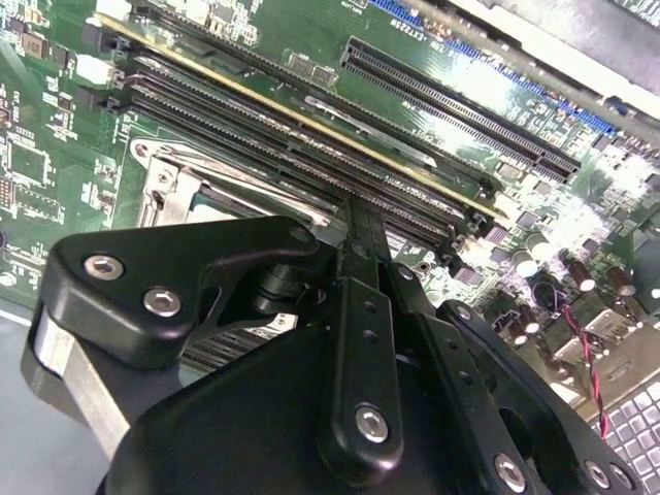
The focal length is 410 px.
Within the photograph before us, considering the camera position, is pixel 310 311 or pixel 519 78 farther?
pixel 519 78

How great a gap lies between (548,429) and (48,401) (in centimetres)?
10.6

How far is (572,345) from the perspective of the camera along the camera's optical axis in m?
0.176

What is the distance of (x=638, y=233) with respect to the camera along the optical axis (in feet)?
0.534

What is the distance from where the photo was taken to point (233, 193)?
0.549 feet

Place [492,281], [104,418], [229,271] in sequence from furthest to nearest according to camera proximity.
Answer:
[492,281], [229,271], [104,418]

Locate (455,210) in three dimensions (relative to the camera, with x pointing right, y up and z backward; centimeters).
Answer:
(5.1, 1.3, -16.3)

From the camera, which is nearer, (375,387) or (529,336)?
(375,387)

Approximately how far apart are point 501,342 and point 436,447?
49mm

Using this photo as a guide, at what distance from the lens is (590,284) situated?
0.164m

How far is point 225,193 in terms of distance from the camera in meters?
0.167

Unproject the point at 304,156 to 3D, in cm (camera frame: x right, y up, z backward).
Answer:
(-0.9, 3.4, -15.7)

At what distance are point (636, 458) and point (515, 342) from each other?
0.186 ft

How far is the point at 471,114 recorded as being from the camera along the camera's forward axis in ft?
0.445

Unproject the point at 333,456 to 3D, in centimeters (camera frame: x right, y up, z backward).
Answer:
(0.1, -3.2, -6.1)

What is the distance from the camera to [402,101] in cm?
14.5

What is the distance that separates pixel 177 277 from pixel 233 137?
0.093 m

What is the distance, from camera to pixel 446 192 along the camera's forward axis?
0.151m

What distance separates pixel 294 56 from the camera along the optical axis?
14.1 cm

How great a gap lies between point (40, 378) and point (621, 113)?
0.121 m

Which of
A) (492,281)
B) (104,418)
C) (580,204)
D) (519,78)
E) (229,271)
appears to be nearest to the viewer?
(104,418)
